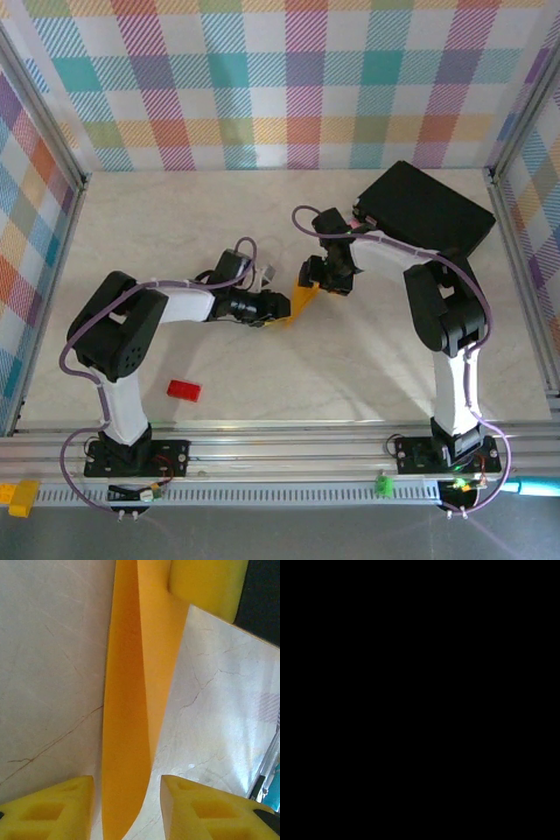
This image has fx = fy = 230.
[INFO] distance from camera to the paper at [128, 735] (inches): 4.0
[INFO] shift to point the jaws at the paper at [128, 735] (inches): 0.0 right and 0.6 up
